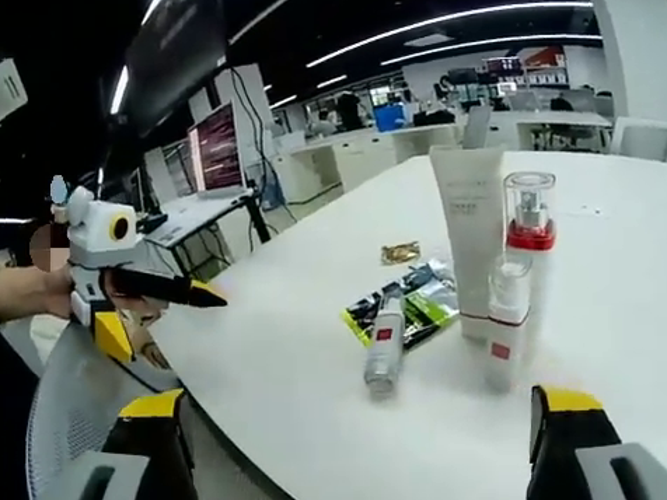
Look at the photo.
> depth of the spot at (x=444, y=353)
Report lengths in centimeters. A rough figure will do.
27
> Taking 50cm as the threshold, is the spot at (x=117, y=272) beyond it from the camera? True or false?
False
> Checking: how far is the tube at (x=467, y=227) from the spot at (x=117, y=272), in centimeters? A rough figure will do.
35
> From this vantage point, how far off is the tube at (x=467, y=227), in centimeters? A rough figure will do.
23
> What's the distance from my viewpoint to the spot at (x=180, y=63), in centimeters? A rough figure will do.
56
> What's the range from the camera to the spot at (x=572, y=170), in centimeters? A rough figure will do.
62
> How far off is the spot at (x=402, y=224) from whoever took this picture, in centimeters? A rough figure will do.
59
> Need the closer of the spot at (x=337, y=338) and the spot at (x=282, y=112) to the camera.
spot at (x=337, y=338)
